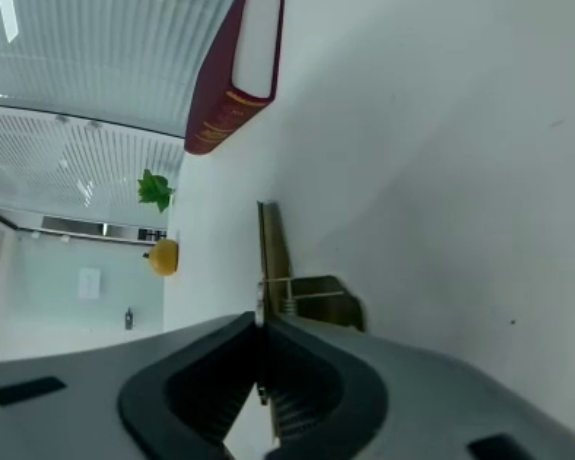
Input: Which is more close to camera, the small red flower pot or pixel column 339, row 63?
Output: small red flower pot not found
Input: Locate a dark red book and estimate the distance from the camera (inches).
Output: column 238, row 73, 6.1 inches
